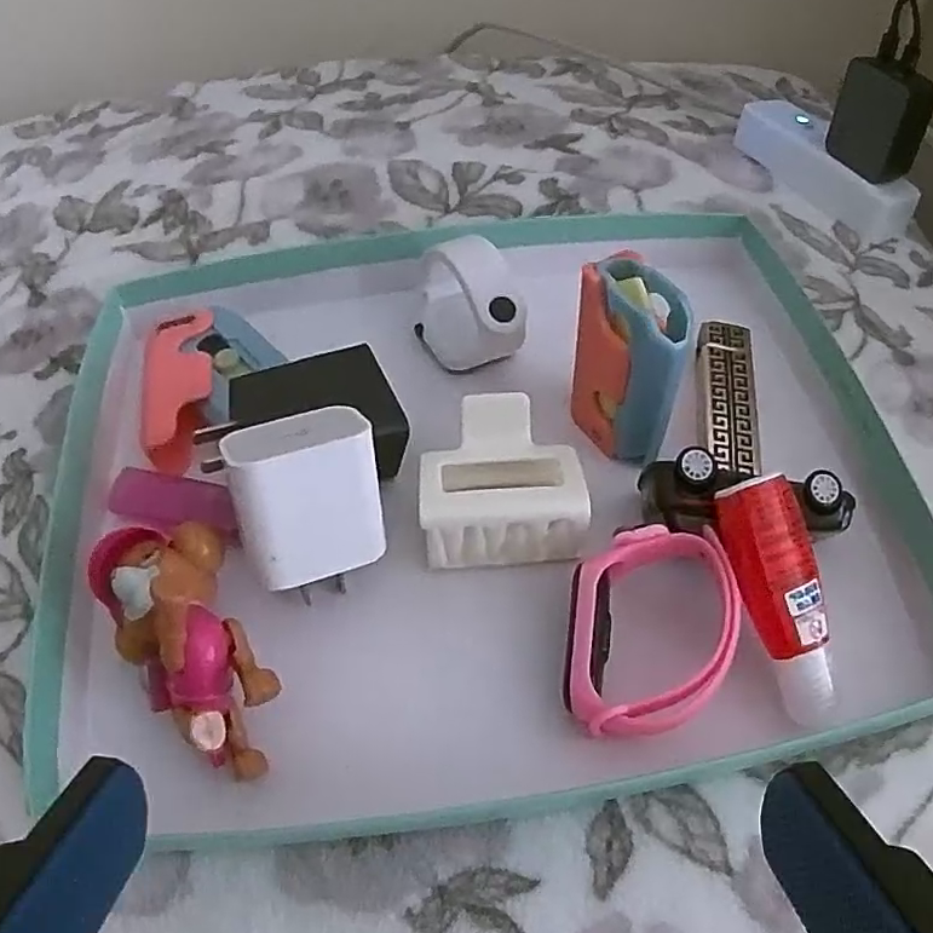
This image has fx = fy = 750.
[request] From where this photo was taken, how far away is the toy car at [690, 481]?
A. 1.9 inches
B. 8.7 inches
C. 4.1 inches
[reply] B
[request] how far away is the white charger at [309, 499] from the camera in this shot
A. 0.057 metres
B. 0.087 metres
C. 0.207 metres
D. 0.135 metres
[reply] C
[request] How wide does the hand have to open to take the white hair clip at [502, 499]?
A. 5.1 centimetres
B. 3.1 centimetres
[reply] A
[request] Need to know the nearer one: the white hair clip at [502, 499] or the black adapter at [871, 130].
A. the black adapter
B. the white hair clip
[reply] B
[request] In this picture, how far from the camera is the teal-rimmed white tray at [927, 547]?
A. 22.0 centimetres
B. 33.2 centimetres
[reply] A
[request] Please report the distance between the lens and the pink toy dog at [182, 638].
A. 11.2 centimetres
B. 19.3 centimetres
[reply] B
